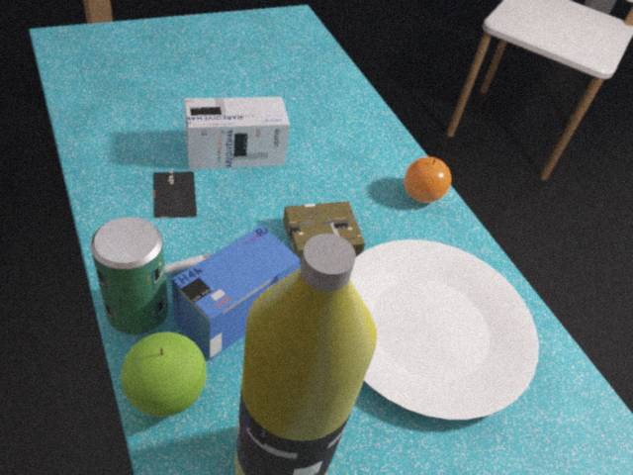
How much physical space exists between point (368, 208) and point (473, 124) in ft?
5.50

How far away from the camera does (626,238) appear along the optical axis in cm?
200.9

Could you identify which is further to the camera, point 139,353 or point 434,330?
point 434,330

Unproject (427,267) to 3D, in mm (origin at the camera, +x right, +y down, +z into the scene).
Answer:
(140, 38, 740)

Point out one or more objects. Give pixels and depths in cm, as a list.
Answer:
- bottle (303, 364): 35.7 cm

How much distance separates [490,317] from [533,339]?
0.06 metres

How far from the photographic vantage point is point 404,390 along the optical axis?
616 millimetres

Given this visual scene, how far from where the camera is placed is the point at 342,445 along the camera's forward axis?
1.909 feet

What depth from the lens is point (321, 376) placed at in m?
0.36

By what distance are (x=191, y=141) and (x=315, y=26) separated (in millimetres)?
469

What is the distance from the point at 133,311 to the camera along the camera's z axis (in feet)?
1.95

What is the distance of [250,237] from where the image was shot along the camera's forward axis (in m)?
0.64

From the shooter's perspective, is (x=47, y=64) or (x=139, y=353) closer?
(x=139, y=353)

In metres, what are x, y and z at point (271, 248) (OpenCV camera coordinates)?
(-0.049, 0.012, 0.635)

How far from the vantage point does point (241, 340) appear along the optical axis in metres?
0.65

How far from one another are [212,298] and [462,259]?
0.33 metres

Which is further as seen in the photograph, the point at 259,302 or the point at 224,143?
the point at 224,143

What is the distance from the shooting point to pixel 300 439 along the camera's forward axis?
0.42 metres
